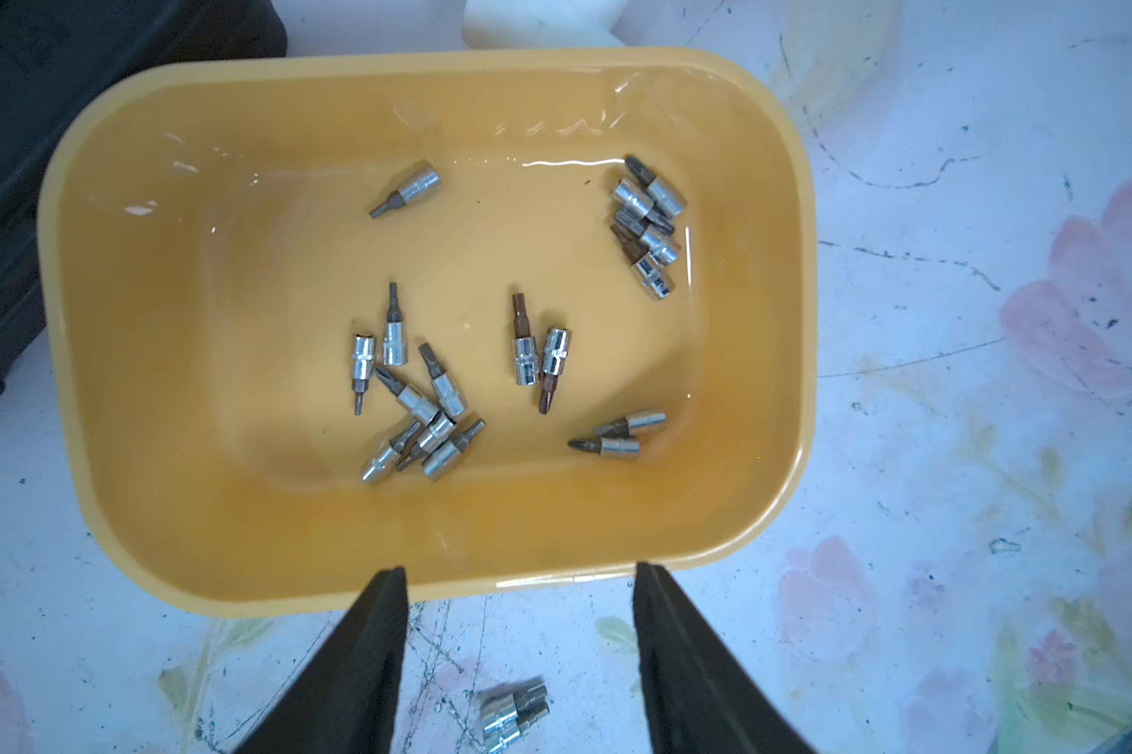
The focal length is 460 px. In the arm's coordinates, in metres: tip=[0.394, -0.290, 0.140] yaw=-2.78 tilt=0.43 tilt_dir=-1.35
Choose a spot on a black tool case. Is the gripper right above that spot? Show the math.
Black tool case: pixel (13, 24)
Going straight down, the gripper lands at: (504, 439)
Error right in the picture ≈ -0.145 m
Error up in the picture ≈ 0.135 m
Picture right, in the arm's axes = (cos(yaw), sin(yaw)) = (cos(-2.78), sin(-2.78)) = (-0.935, -0.354)
Picture up, in the arm's axes = (-sin(yaw), cos(yaw)) = (0.354, -0.935)
Move = error right · picture right + error up · picture up = -0.145 · (-0.935, -0.354) + 0.135 · (0.354, -0.935) = (0.183, -0.075) m
Target = tip + move = (0.394, -0.290) + (0.183, -0.075) = (0.577, -0.365) m
Length of the move = √(0.183² + (-0.075)²) = 0.198 m
Lined up (within 0.02 m)? 0.198 ≥ 0.02, so no
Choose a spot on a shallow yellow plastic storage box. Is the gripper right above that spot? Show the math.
Shallow yellow plastic storage box: pixel (222, 265)
Going straight down, the gripper lands at: (504, 439)
Error right in the picture ≈ -0.121 m
Error up in the picture ≈ 0.076 m
Picture right, in the arm's axes = (cos(yaw), sin(yaw)) = (cos(-2.78), sin(-2.78)) = (-0.935, -0.354)
Picture up, in the arm's axes = (-sin(yaw), cos(yaw)) = (0.354, -0.935)
Move = error right · picture right + error up · picture up = -0.121 · (-0.935, -0.354) + 0.076 · (0.354, -0.935) = (0.140, -0.028) m
Target = tip + move = (0.394, -0.290) + (0.140, -0.028) = (0.534, -0.318) m
Length of the move = √(0.140² + (-0.028)²) = 0.143 m
Lined up (within 0.02 m)? 0.143 ≥ 0.02, so no
